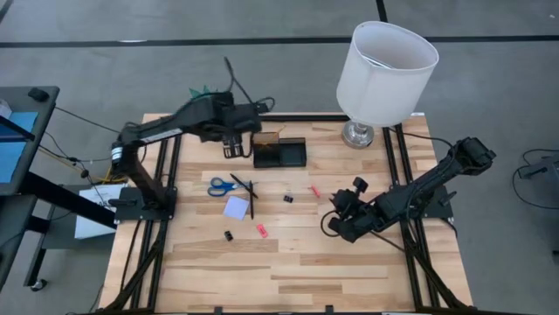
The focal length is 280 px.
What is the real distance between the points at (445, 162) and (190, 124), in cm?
59.6
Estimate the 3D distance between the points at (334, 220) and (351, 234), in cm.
11.2
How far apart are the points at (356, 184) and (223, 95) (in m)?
0.477
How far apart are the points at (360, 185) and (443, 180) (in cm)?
24.7
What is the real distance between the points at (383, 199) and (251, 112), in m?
0.405
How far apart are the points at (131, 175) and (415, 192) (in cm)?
74.5
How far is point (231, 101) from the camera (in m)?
0.766
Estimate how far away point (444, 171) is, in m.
0.662
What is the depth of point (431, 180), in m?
0.674
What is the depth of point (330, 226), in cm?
84.7
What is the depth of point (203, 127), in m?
0.603
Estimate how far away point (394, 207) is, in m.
0.708
